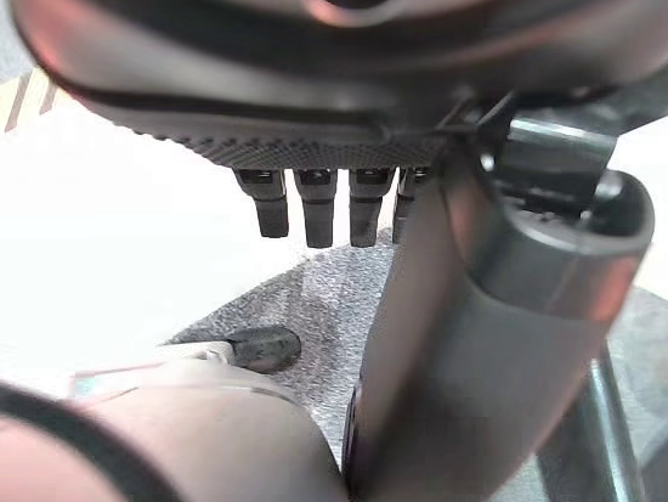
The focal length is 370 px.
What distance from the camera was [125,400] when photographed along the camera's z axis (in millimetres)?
108

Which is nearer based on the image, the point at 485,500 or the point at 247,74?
the point at 247,74

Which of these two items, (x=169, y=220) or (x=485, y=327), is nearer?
(x=485, y=327)

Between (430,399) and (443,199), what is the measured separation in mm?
39

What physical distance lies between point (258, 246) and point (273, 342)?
16.8 centimetres

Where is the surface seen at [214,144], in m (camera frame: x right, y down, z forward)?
(-0.023, -0.021, 0.074)

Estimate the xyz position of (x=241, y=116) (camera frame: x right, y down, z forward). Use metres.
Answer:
(-0.015, -0.022, 0.062)

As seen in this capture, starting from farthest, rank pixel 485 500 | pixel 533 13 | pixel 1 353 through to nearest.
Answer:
1. pixel 1 353
2. pixel 485 500
3. pixel 533 13

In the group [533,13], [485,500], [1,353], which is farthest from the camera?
[1,353]

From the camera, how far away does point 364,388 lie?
0.303 ft

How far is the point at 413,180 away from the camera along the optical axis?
0.115 meters

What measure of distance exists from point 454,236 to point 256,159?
0.046m

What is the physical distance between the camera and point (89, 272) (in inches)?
23.36

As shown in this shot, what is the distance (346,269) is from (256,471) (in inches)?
21.14

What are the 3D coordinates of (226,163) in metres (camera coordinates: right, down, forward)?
(-0.024, -0.019, 0.084)

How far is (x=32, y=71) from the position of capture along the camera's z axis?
66.8 centimetres

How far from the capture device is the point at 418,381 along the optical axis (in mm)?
72

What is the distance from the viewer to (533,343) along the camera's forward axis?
0.060m

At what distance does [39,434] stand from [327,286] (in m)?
0.524

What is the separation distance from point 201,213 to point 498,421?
61.9cm

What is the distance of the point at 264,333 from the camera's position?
55.7cm

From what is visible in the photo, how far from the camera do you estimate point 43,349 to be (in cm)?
56.8

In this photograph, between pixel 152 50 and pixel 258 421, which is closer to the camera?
pixel 152 50
